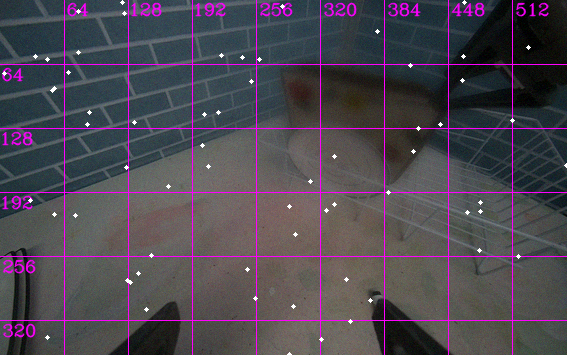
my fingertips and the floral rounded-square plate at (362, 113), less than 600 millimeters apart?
yes

